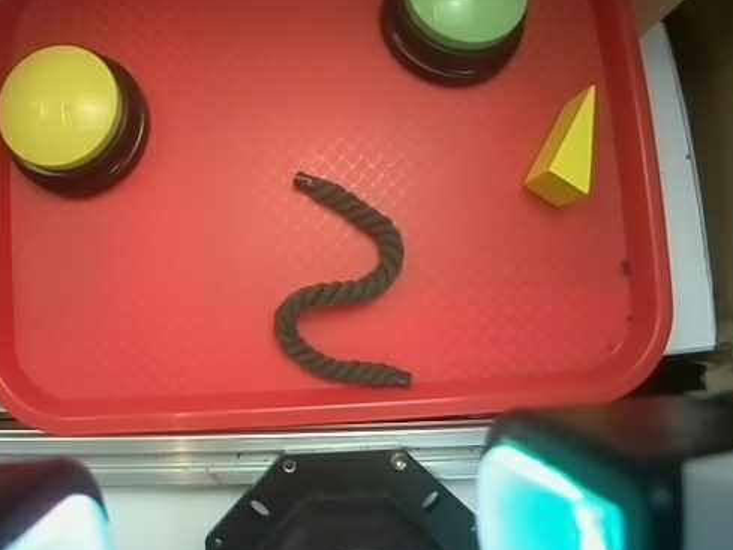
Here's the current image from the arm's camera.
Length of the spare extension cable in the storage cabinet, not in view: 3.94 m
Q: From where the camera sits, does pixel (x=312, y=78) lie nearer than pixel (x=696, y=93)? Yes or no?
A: yes
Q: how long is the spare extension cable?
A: The spare extension cable is 3.94 m long.
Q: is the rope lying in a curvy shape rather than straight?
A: Yes, it's curved.
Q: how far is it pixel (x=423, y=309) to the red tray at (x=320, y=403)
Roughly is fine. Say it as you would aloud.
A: eight centimetres
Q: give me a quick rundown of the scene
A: A red tray holds a dark twisted rope near the middle, a yellow wedge-shaped block on the right, and two domed buttons on dark bases, one yellow and one green. The green button is cut off by the top of the frame. Blurry dark gripper parts, one with a bright teal area, show along the bottom edge.
